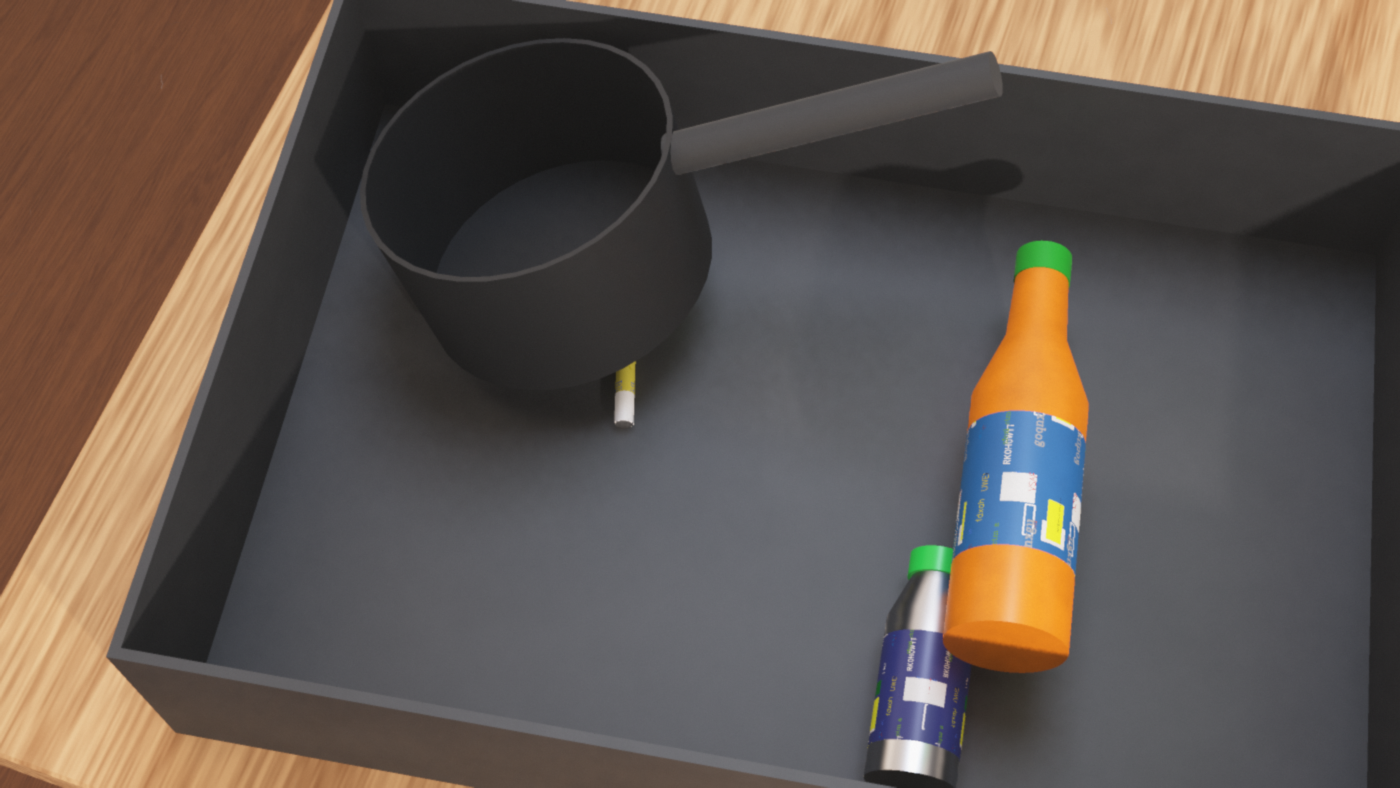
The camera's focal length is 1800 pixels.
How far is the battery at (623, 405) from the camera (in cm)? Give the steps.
Real size ≈ 3.5 cm
Edges: (623, 427), (625, 367)
Apparent size = sqrt((625 - 623)^2 + (427 - 367)^2) = 60 px
Depth = focal length * real size / apparent size = 1800 * 3.5 / 60 = 105.0 cm
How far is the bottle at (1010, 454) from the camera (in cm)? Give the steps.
Real size ≈ 5.8 cm
Edges: (965, 451), (1083, 461)
Apparent size = sqrt((1083 - 965)^2 + (461 - 451)^2) = 118 px
Depth = focal length * real size / apparent size = 1800 * 5.8 / 118 = 88.5 cm
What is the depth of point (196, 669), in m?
0.807
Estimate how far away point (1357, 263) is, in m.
1.038
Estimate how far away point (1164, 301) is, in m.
1.027
